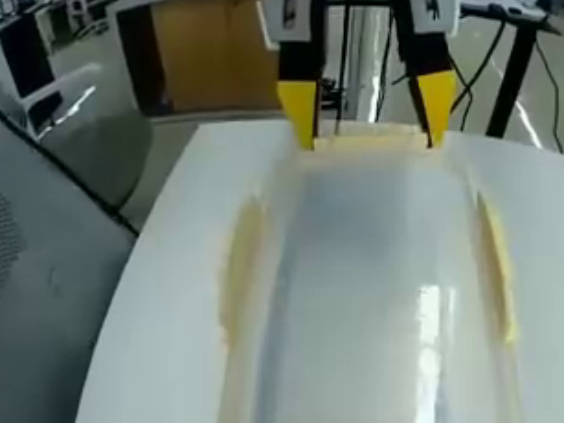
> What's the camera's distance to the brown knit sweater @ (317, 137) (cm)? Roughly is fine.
No brown knit sweater in this image
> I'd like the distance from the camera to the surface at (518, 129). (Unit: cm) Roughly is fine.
184 cm
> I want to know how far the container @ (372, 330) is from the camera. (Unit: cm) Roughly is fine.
19 cm
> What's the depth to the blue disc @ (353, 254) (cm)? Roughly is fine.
No blue disc in this image
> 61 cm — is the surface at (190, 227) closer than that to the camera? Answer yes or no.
Yes
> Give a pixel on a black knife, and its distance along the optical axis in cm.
Not in this picture
